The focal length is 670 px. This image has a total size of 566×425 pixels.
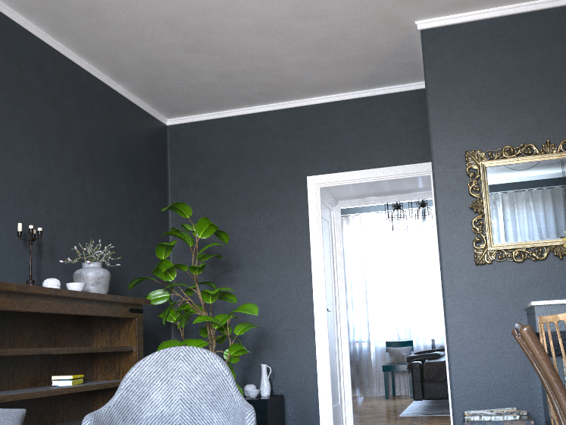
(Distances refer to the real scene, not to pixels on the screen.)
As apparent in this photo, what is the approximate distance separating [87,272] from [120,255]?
101 cm

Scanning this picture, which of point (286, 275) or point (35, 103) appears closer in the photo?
point (35, 103)

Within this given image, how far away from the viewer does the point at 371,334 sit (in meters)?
10.1

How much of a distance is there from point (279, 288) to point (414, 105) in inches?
78.5

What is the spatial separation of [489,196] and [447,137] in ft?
1.64

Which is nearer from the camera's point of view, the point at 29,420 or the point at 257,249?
the point at 29,420

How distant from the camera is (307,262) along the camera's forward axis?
5.91 metres

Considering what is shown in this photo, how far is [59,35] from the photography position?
187 inches

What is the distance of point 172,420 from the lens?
2706 millimetres

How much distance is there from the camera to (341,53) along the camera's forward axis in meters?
5.25

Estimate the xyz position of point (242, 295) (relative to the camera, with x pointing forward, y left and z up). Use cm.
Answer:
(601, 36, -75)

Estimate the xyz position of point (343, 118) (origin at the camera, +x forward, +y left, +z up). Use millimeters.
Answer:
(6051, -542, 841)

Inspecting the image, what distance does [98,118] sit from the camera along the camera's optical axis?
530 cm

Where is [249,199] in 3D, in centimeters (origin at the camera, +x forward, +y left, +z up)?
(616, 30, 12)

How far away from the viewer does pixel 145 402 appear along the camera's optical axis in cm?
269

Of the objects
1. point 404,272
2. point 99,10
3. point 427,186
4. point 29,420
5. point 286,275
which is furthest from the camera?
point 404,272

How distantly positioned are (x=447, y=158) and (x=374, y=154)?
4.49 feet

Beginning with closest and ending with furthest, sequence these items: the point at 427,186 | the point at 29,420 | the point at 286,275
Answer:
the point at 29,420, the point at 286,275, the point at 427,186

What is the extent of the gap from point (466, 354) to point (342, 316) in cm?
240

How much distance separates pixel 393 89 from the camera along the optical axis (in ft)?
19.5

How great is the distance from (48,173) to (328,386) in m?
2.83

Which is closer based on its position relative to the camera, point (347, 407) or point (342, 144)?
point (342, 144)

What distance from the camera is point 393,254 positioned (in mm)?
10209
